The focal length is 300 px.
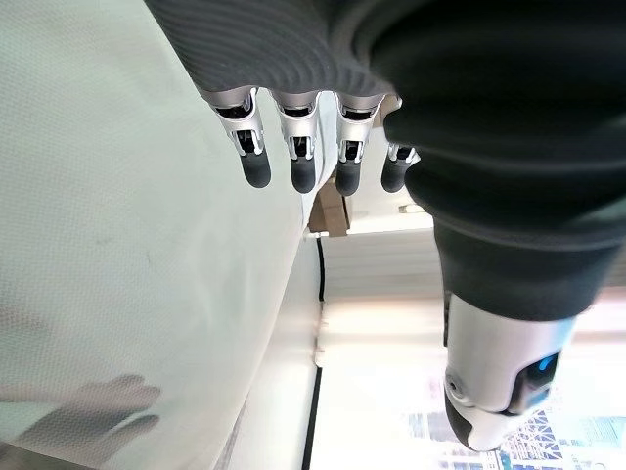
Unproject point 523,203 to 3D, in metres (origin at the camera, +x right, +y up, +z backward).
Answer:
(0.038, 0.009, -0.057)

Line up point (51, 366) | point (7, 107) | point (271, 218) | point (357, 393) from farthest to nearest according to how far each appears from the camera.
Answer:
point (357, 393), point (271, 218), point (51, 366), point (7, 107)

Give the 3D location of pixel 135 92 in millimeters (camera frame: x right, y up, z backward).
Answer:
(-151, 131, -253)

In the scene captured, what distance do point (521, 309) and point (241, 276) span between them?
36.2 cm

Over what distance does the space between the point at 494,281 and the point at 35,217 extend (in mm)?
249

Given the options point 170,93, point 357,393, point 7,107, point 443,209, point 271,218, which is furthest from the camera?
point 357,393

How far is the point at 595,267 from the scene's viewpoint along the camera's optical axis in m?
0.06

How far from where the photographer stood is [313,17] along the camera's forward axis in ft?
0.20

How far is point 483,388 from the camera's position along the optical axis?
0.08 metres

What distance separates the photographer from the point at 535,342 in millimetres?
71

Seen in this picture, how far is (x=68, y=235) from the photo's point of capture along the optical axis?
204mm

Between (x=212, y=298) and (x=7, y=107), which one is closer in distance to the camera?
(x=7, y=107)

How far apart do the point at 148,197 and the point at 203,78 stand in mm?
196

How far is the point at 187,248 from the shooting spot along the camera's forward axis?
301mm

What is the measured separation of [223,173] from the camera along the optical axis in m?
0.35

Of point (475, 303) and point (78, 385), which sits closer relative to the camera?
point (475, 303)

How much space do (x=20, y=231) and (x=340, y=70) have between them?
219 millimetres

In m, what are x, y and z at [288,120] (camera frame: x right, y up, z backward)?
(-0.015, 0.061, -0.144)

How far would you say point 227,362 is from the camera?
0.38 metres

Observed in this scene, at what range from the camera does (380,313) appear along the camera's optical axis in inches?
86.63

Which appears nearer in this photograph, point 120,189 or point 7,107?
point 7,107

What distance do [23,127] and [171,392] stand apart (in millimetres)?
249
